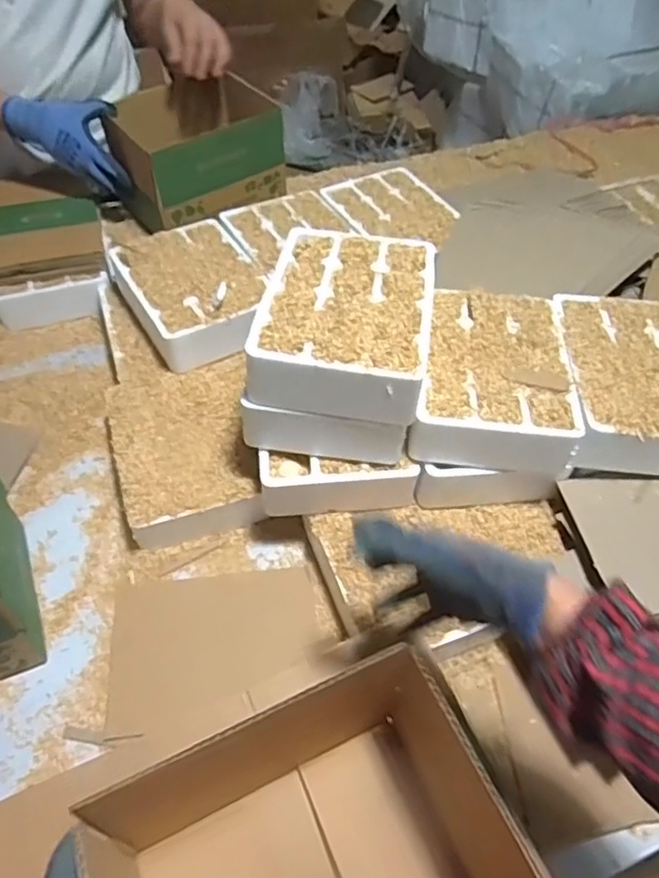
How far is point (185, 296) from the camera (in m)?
0.907
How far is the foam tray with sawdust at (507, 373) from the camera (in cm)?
76.7
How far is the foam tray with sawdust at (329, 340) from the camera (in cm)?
71.1
